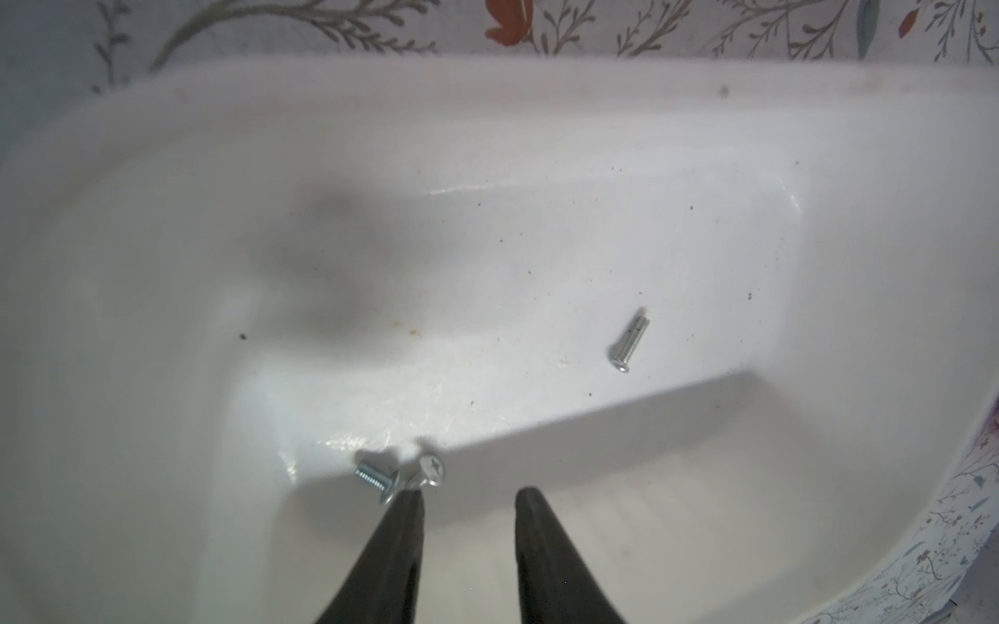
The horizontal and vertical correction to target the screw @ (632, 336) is 6 cm to the right and 2 cm up.
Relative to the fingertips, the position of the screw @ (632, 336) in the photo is higher.
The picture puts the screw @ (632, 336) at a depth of 13 cm.
